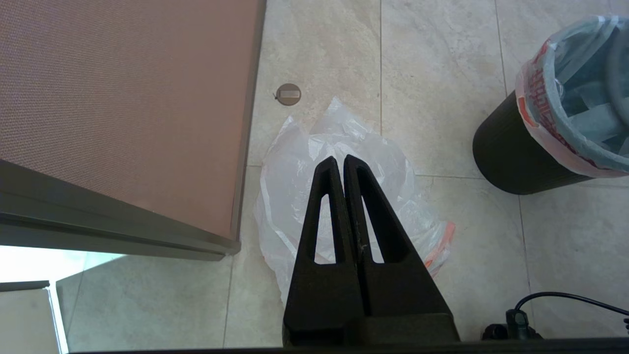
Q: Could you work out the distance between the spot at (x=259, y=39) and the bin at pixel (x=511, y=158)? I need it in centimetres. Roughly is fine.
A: Around 63 centimetres.
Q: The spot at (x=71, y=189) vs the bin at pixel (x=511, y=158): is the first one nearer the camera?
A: Yes.
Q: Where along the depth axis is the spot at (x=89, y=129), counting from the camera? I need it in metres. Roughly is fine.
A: Around 0.21 metres.
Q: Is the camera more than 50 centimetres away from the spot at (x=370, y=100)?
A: Yes.
